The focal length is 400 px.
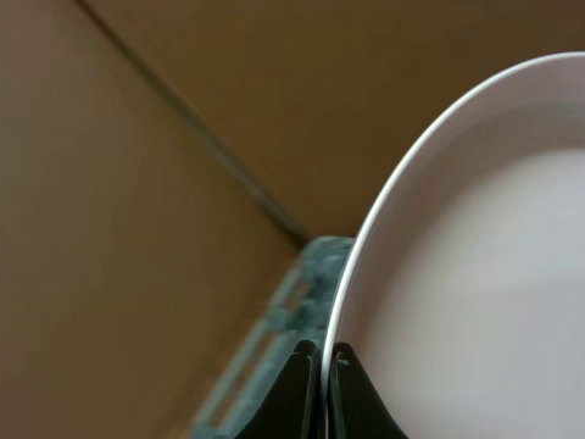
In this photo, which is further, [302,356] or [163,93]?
[163,93]

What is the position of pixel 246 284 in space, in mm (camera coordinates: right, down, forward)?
(-92, 135, 828)

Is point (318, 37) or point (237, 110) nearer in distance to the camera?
point (318, 37)

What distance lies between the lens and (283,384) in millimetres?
71

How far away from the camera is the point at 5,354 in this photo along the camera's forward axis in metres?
0.566

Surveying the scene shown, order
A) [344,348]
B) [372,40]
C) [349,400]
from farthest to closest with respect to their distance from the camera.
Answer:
[372,40]
[344,348]
[349,400]

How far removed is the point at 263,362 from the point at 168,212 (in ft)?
1.016

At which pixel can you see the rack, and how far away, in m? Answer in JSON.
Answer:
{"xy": [287, 304], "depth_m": 0.629}

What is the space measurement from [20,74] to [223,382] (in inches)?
20.10

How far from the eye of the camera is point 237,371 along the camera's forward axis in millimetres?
573

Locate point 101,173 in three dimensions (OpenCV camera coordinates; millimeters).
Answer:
(-298, -72, 645)

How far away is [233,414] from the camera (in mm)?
569

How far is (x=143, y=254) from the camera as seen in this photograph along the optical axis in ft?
2.262

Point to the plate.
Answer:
[518, 255]

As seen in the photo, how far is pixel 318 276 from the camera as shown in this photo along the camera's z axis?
26.05 inches

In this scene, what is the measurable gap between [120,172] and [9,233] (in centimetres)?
17.2

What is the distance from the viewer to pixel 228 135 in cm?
68.1

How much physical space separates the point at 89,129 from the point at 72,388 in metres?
0.393

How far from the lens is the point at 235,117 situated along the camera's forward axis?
2.023 ft
